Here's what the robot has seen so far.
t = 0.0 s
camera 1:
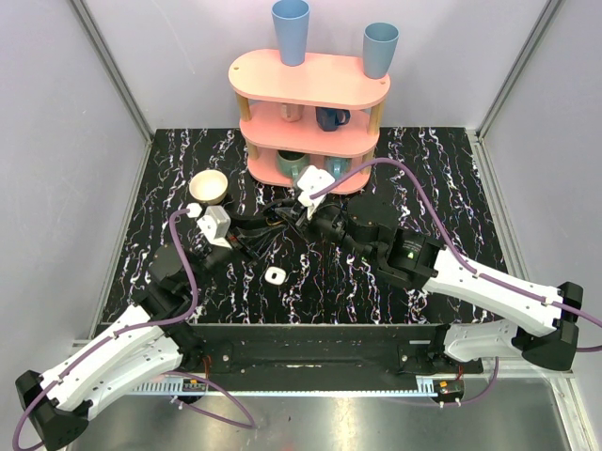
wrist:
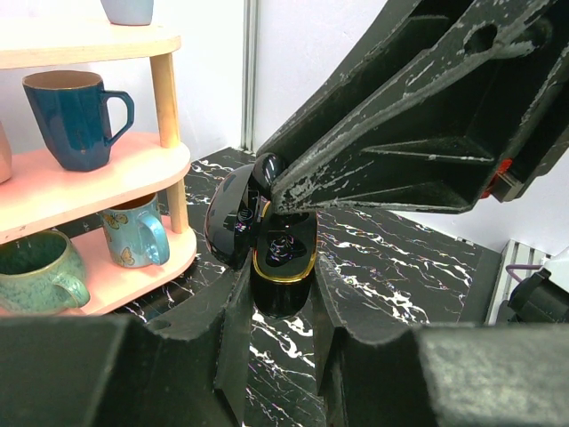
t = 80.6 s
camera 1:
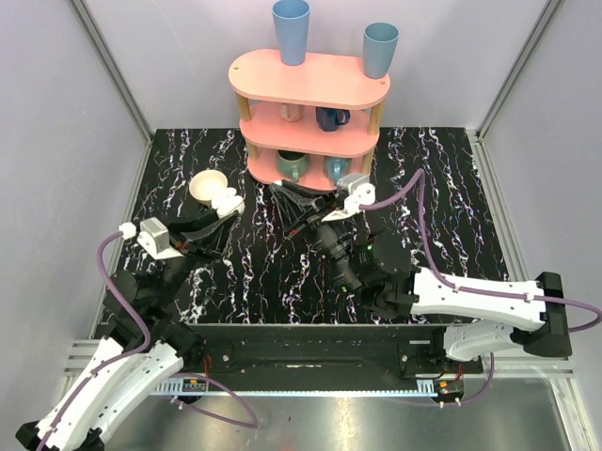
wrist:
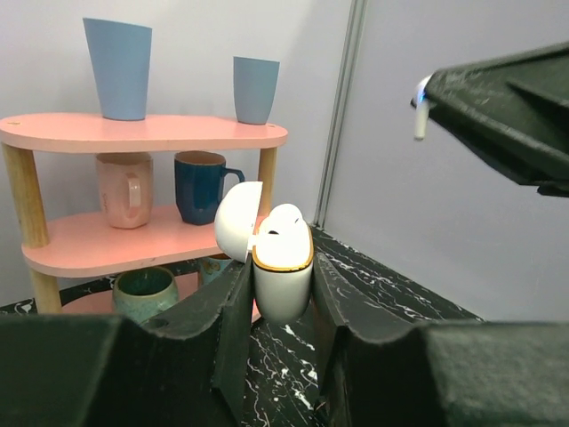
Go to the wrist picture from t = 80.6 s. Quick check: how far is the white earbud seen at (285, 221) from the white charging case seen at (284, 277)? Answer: ~0.9 in.
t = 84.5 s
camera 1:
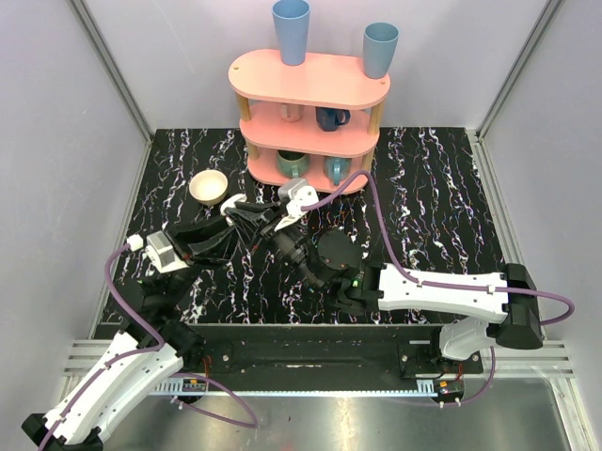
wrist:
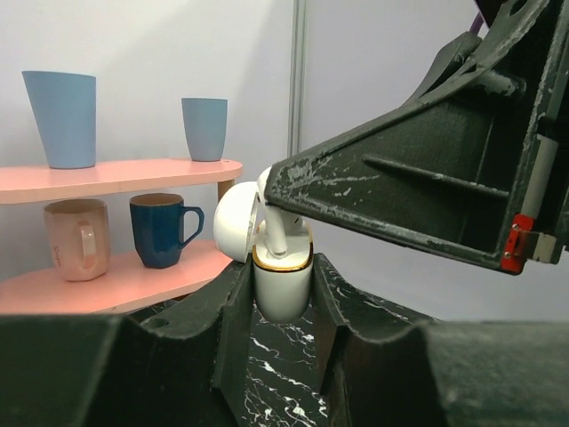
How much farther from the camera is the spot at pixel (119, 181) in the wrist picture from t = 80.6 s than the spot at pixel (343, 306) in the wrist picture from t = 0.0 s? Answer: 16.0 in.
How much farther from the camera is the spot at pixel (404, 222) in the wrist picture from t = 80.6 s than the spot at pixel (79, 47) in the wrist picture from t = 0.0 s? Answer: 24.1 in.
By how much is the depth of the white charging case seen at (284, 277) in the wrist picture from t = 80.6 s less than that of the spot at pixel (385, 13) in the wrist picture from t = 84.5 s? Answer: 27.5 in.
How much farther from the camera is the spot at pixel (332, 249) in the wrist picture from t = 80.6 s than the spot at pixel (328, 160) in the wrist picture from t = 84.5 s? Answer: 34.1 in.
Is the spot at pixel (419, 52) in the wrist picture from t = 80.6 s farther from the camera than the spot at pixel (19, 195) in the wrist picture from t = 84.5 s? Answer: Yes.
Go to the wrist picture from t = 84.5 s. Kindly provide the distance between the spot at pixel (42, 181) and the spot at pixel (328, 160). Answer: ~16.7 in.
